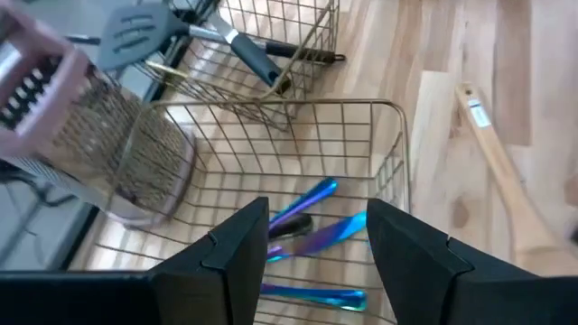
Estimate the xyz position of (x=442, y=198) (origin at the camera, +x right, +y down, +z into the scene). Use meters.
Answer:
(0.181, 0.040, 0.346)

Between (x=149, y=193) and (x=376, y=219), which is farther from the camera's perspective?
(x=149, y=193)

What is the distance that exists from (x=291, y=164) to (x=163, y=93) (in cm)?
28.1

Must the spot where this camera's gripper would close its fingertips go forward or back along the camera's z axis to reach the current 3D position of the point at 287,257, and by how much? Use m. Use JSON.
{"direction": "forward", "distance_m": 0.242}

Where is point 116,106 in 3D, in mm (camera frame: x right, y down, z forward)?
(-186, -61, 309)

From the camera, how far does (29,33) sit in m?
0.253

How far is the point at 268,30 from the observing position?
534mm

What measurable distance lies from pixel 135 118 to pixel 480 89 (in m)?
0.448

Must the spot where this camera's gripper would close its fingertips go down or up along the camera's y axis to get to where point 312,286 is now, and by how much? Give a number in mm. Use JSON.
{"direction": "down", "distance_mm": 120}

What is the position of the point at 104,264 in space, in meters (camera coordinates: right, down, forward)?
(-0.257, 0.138, 0.398)

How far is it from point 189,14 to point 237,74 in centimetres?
16.0

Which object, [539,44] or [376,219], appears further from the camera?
[539,44]

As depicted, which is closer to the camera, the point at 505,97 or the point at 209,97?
the point at 505,97

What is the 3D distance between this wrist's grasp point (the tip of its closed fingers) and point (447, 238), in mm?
47

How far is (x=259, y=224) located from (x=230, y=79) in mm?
448

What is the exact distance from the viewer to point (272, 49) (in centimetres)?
43.0

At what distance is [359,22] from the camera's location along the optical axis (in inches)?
19.49

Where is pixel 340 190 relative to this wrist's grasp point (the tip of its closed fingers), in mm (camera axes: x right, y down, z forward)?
(53, 15, 267)

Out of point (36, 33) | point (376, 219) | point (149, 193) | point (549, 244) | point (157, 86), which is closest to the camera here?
point (376, 219)

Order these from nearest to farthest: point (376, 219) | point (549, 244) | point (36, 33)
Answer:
point (376, 219) < point (36, 33) < point (549, 244)

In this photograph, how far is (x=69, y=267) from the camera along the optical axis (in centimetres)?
40.8

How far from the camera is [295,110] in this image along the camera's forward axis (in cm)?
44.4

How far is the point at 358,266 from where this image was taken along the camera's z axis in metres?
0.333

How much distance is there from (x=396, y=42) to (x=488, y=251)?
1.068 ft

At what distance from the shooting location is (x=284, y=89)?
0.340 metres

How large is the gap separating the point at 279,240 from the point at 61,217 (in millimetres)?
346

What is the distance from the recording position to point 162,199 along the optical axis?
0.382m
